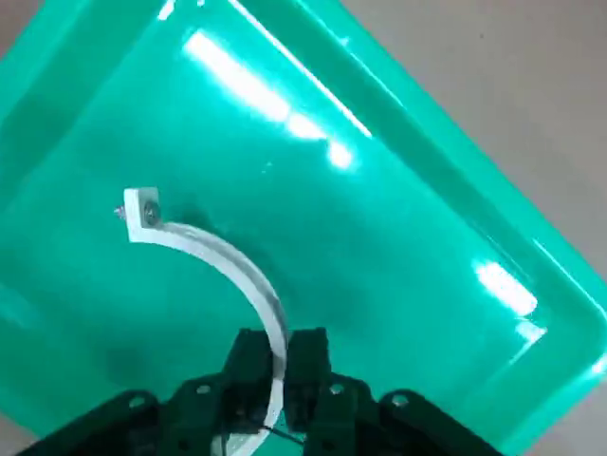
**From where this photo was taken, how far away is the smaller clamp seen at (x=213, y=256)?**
Around 12.9 centimetres.

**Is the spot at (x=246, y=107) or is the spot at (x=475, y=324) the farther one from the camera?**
The spot at (x=475, y=324), by depth.

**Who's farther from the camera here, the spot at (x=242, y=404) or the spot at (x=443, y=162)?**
The spot at (x=443, y=162) is deeper.

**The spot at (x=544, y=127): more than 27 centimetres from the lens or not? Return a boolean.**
false

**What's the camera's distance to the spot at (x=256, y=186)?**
The depth is 20.1 centimetres.

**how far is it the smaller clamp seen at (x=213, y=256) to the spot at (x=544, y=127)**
About 19.3 centimetres.

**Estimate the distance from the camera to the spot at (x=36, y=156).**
Somewhere near 18.5 centimetres.

